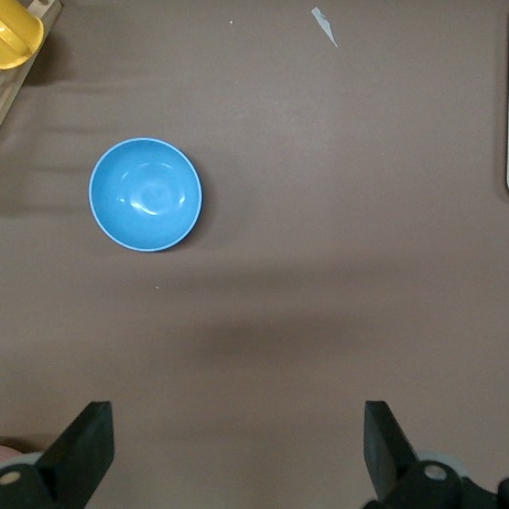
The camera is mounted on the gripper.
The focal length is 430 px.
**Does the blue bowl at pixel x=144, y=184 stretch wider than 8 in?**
no

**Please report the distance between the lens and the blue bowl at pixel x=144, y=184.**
538 mm from the camera.

